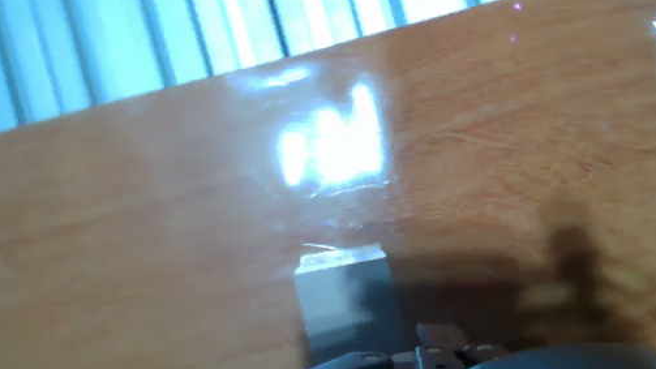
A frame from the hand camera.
From where this photo was taken, how far away is point 171,47? -> 354 millimetres.
Say the depth of point 481,30. -> 348 millimetres.
If I'm looking through this camera, how far away is point 192,104? -> 351 millimetres.
Report the depth value at point 89,297. -> 347 millimetres.
How far does the camera sit from point 219,181? -> 348 millimetres.
